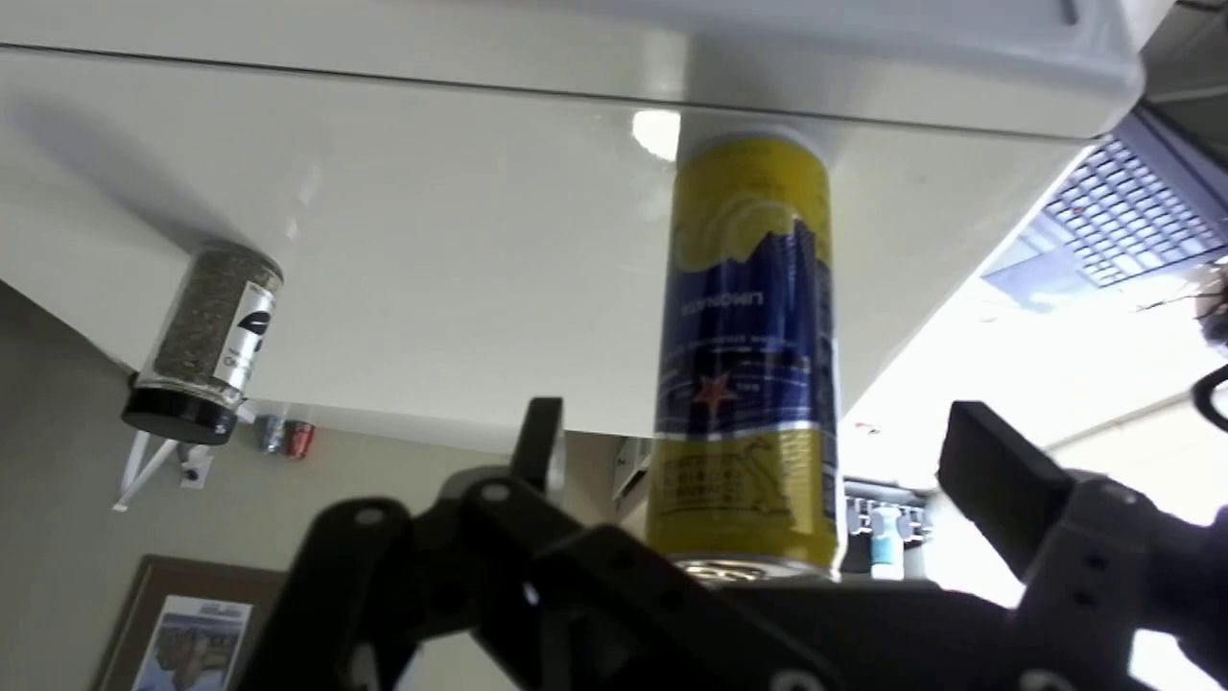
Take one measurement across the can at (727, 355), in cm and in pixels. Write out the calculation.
Real size: about 5.5 cm
Edges: (660, 354), (834, 358)
Size in pixels = sqrt((834 - 660)^2 + (358 - 354)^2) = 174 px
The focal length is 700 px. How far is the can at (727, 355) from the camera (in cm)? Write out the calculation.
Depth = focal length * real size / size in pixels = 700 * 5.5 / 174 = 22.1 cm
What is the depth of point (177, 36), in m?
0.23
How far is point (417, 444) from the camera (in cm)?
235.1
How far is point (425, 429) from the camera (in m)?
2.30
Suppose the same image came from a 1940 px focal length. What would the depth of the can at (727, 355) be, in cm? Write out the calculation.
Depth = focal length * real size / size in pixels = 1940 * 5.5 / 174 = 61.3 cm
